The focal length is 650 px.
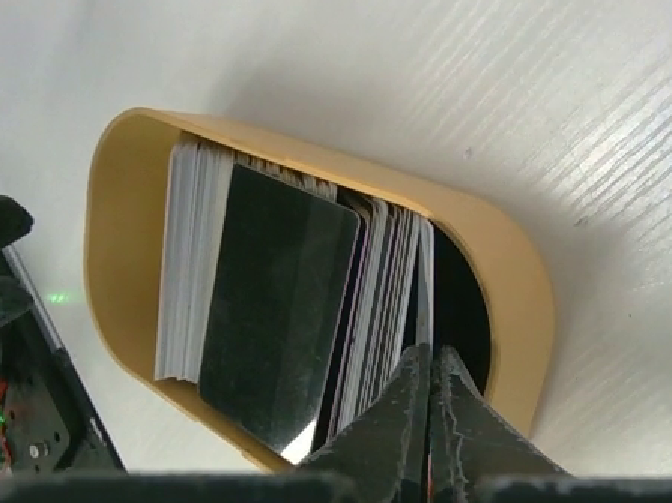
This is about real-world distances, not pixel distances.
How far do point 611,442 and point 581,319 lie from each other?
3.7 cm

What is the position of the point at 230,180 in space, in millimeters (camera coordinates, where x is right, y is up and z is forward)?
(-32, 22, 216)

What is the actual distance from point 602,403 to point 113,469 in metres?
0.288

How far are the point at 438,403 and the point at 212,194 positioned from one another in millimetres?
138

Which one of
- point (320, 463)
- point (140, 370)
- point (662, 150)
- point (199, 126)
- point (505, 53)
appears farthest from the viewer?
point (140, 370)

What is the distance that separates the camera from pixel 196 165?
227 mm

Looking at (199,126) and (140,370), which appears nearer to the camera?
(199,126)

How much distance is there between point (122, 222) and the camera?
279mm

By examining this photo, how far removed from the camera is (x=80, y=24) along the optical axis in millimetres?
351

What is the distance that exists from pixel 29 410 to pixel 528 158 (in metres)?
0.347

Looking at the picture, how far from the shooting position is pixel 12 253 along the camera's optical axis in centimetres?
42.7

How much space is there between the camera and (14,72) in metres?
0.404

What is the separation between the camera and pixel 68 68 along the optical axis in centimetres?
36.3

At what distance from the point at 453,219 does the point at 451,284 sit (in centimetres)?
2.6

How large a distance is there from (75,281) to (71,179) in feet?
0.181

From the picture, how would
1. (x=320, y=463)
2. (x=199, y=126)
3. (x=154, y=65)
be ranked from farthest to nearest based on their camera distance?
(x=154, y=65) → (x=199, y=126) → (x=320, y=463)

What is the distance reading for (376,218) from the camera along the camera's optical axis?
0.606ft

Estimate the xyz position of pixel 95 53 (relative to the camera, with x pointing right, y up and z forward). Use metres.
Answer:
(-0.115, 0.096, 0.344)

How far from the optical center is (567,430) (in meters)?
0.183

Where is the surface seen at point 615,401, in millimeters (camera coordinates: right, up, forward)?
(79, -42, 172)

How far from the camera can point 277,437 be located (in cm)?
21.2

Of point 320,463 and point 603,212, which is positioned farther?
point 603,212

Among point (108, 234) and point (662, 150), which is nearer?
point (662, 150)
